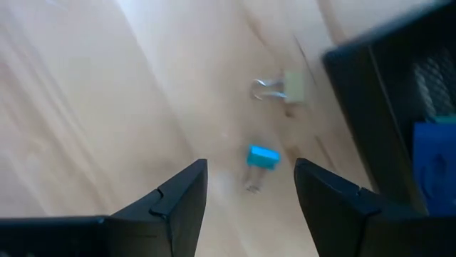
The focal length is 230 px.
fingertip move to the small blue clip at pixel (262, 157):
0.5 centimeters to the right, 0.1 centimeters up and 0.9 centimeters forward
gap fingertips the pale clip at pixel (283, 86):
4.3 centimeters
